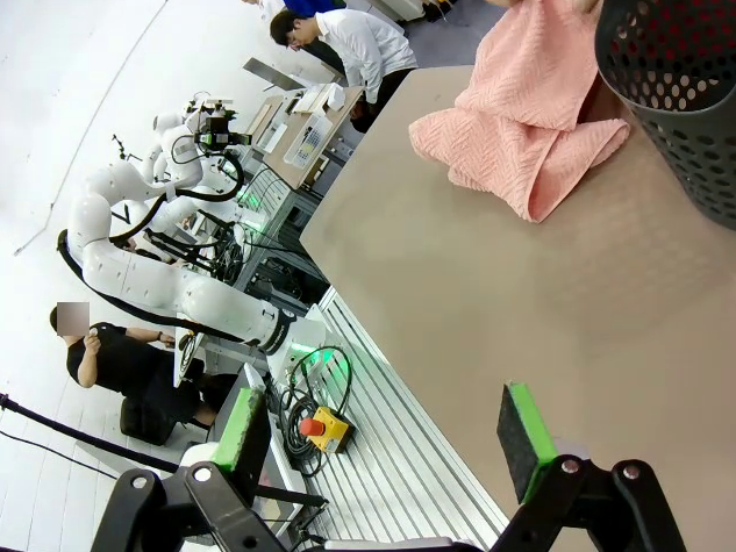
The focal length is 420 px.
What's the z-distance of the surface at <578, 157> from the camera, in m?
Approximately 0.497 m.

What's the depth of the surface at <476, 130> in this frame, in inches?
Approximately 24.2 in.

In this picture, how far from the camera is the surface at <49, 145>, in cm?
Around 308.2 cm.

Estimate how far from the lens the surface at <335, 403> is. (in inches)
About 38.3 in.

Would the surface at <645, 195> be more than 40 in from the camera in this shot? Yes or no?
No

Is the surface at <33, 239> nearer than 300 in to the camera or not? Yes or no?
Yes

